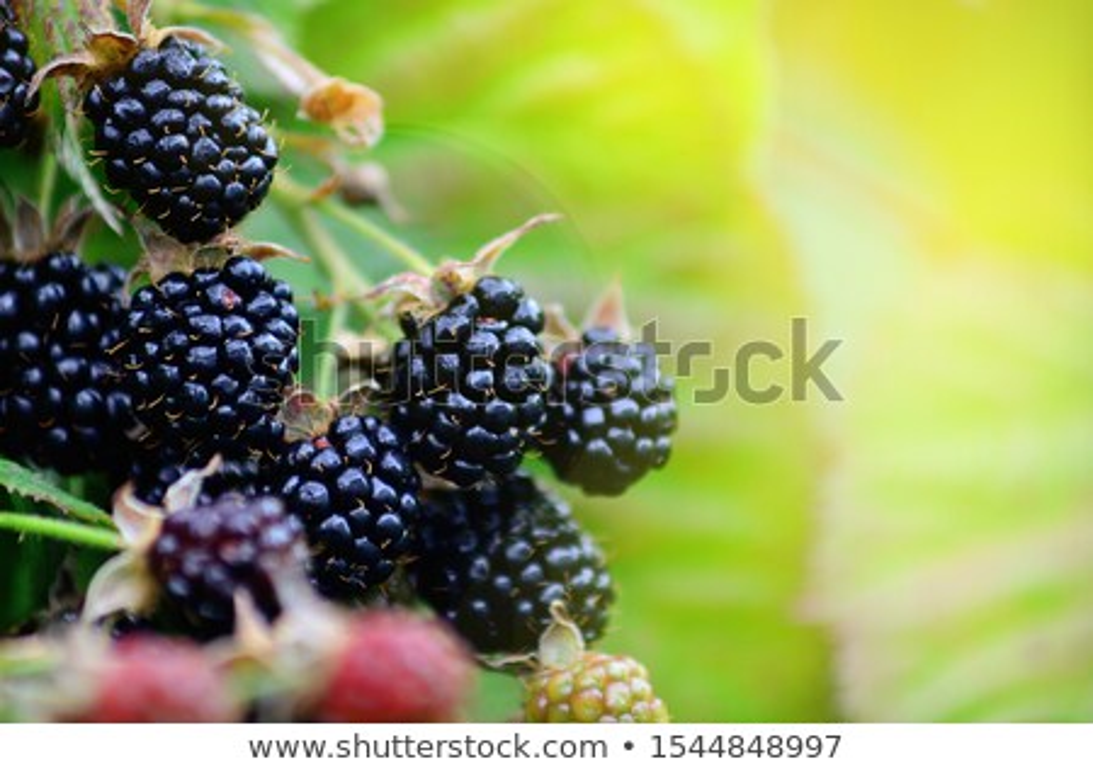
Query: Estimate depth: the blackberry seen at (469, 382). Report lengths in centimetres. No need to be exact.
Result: 22 centimetres
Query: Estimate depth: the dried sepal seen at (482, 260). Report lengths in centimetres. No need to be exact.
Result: 23 centimetres
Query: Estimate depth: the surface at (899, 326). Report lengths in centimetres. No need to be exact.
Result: 31 centimetres
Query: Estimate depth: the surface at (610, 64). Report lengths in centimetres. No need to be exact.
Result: 30 centimetres
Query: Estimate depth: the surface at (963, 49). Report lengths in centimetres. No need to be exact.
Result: 30 centimetres
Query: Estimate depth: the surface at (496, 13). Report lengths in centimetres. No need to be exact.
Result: 30 centimetres
